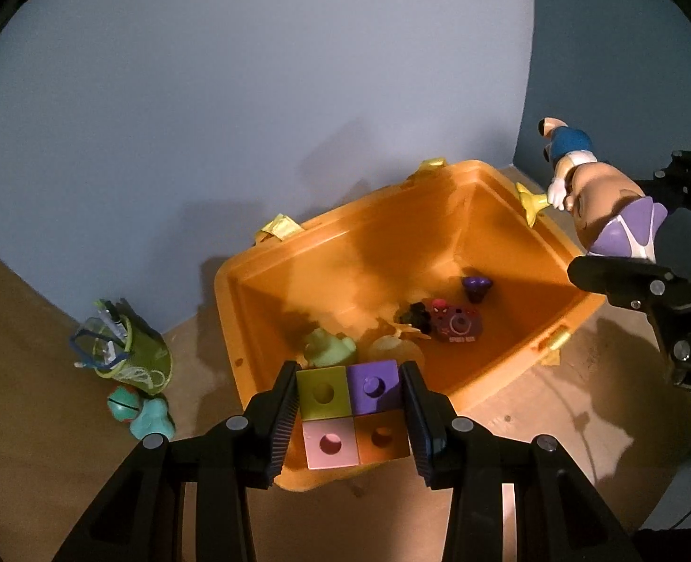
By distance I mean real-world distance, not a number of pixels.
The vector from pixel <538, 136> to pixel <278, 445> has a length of 56.4 centimetres.
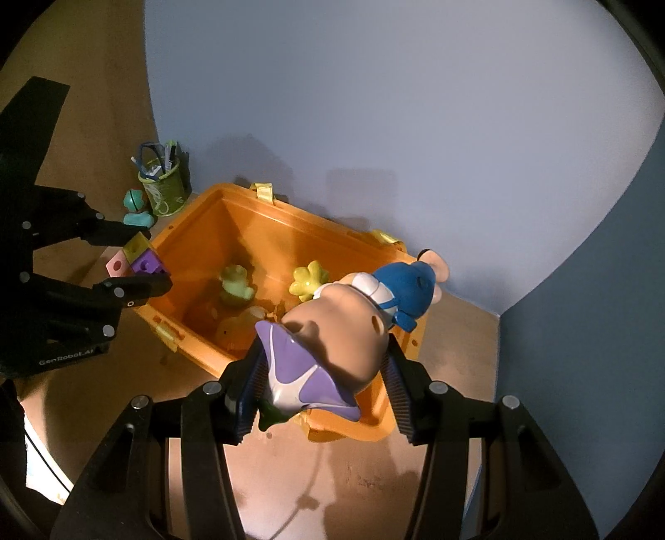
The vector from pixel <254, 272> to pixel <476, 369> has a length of 39.4 centimetres.
